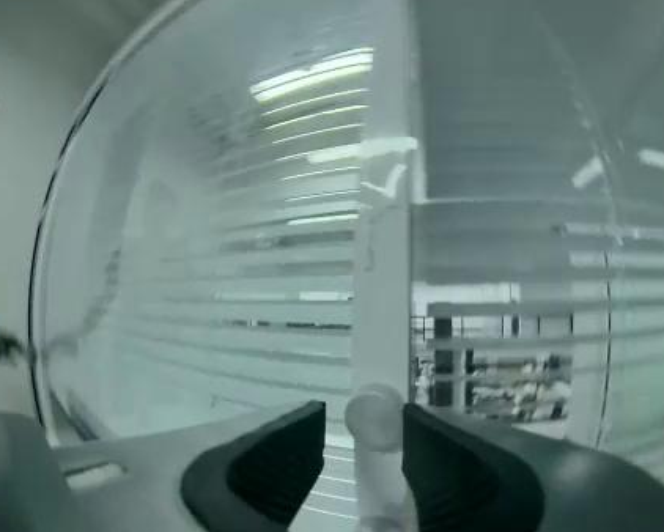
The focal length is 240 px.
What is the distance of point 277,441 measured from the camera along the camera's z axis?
0.07 m

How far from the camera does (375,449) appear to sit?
0.327ft

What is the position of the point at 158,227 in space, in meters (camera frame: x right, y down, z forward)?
(-0.193, -0.045, 0.237)

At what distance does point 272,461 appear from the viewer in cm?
6.3

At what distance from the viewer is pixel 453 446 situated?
5.8cm

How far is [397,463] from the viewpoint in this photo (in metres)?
0.10

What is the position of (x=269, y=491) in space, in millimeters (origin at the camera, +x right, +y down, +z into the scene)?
(-22, 71, 56)

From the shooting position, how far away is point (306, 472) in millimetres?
75

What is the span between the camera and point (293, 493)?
2.58 inches

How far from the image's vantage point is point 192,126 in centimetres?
25.0

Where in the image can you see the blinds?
(227, 302)
